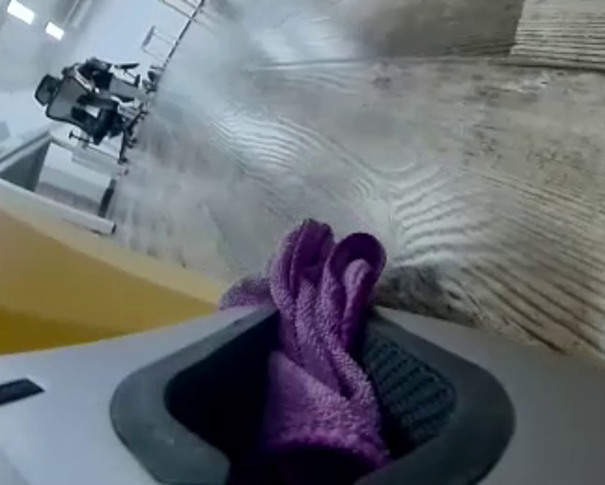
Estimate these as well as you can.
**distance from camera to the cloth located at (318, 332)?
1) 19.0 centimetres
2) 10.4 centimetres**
2

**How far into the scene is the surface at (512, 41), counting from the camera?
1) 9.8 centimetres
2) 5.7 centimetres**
1

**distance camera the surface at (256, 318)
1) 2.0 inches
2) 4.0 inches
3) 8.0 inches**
2

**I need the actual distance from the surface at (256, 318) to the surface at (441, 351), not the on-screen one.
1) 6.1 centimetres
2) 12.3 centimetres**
1

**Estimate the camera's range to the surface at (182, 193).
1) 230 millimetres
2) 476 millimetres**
2

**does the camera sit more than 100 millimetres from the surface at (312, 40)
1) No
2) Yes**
2

